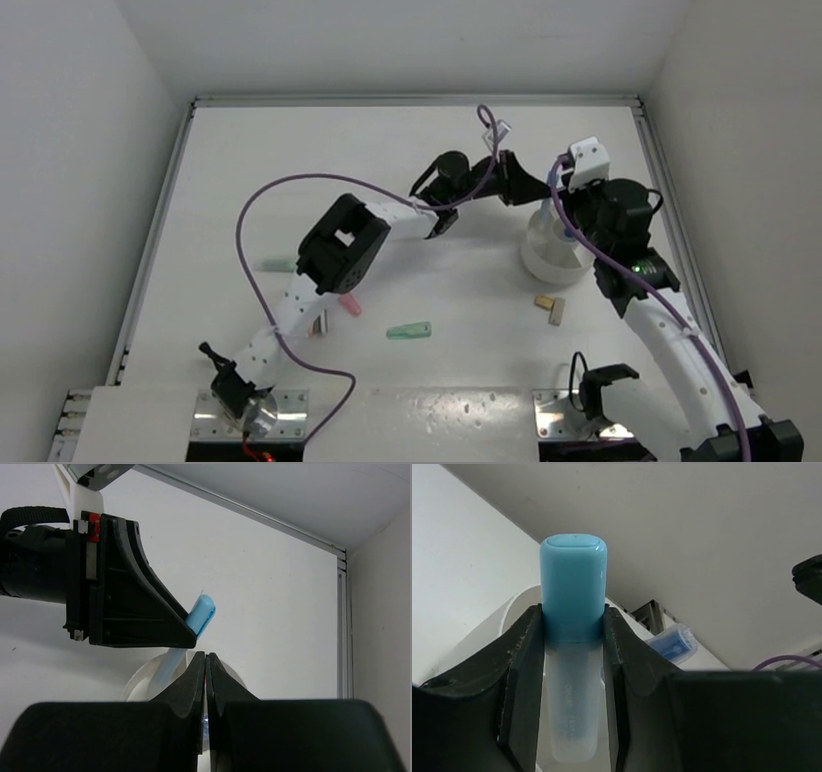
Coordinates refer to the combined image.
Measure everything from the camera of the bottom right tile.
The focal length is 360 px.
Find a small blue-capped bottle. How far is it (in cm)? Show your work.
Pixel: (675, 644)
Edges: (664, 630), (683, 661)
Apparent size = √((683 − 664)² + (661 − 630)²) = 36 px
Real size ≈ 2.0 cm
Depth = focal length × real size / apparent size = 360 × 2.0 / 36 = 20.0 cm
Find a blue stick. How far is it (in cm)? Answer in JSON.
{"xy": [572, 570], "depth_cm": 12.5}
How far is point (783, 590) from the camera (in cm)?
61.6
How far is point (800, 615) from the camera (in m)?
0.653
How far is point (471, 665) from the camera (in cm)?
8.6
